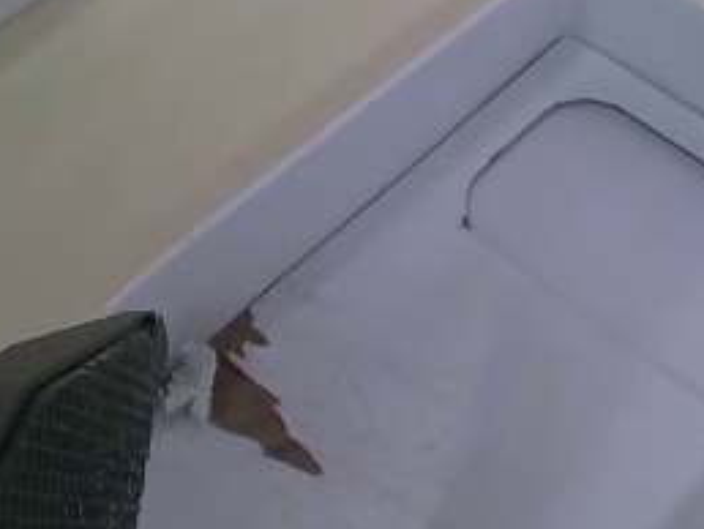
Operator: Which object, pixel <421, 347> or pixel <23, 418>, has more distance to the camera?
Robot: pixel <421, 347>
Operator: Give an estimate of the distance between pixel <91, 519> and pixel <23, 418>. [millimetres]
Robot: 13
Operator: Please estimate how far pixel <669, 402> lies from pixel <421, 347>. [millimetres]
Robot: 45
